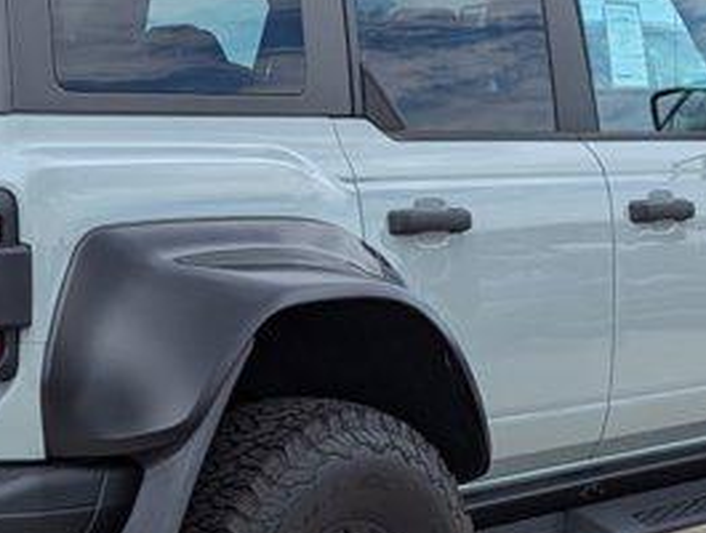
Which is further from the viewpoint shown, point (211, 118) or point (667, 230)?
point (667, 230)

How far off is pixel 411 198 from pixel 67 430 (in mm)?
1104

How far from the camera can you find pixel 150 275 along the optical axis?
3.87 m

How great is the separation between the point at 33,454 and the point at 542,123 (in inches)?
70.4

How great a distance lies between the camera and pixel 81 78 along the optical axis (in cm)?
404

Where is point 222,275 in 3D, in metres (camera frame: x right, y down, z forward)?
(-0.23, 0.02, 3.94)

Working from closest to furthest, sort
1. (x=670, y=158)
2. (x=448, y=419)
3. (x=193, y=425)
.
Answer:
(x=193, y=425), (x=448, y=419), (x=670, y=158)

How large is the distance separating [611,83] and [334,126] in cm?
110

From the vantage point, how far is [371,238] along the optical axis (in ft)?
14.8

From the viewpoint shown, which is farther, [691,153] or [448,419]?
[691,153]

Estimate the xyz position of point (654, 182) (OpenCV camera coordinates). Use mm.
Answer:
(713, -197, 5296)

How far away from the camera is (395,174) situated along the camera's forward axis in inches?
181

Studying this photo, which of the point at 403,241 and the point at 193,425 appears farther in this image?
the point at 403,241

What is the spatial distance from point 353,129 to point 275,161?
307 mm

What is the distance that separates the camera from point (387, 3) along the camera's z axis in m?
4.82

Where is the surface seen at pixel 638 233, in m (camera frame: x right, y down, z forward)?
(0.66, -0.08, 5.21)

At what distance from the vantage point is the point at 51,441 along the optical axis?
380 cm

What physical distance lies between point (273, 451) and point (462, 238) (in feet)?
2.86

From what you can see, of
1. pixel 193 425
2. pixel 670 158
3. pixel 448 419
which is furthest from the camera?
pixel 670 158

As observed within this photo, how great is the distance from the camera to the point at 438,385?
451cm

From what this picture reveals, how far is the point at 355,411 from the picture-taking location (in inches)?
167

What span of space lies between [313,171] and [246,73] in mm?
241

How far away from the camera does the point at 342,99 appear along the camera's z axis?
181 inches
